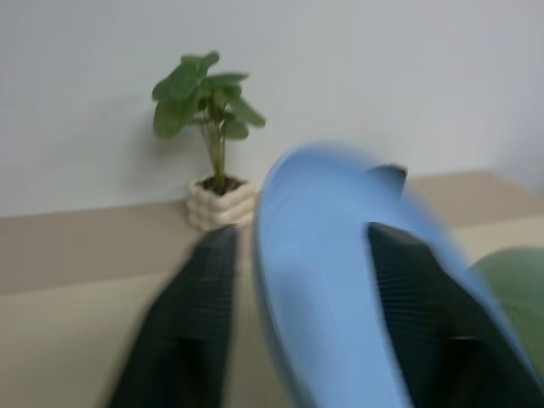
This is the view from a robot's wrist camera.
What's the camera's distance to the small potted plant at pixel x=209, y=101, in metres? Number only.
0.50
Estimate the true distance between pixel x=243, y=115 and the small potted plant at pixel x=209, y=101. Report lengths in metres. Number only.
0.07
Compute the depth of pixel x=510, y=185 in camera coordinates. Report lengths in metres. Number only.
0.80
From where this photo was taken, how far away is pixel x=243, y=115, in metres? Number only.
0.47
I'd like the distance from the camera to pixel x=389, y=228. Report lengths in metres. Number only.
0.10
For the log: distance between pixel x=163, y=133 and pixel x=288, y=224, in metres? Number only.
0.35
Which is further into the scene, pixel x=288, y=224 or pixel x=163, y=133?
pixel x=163, y=133
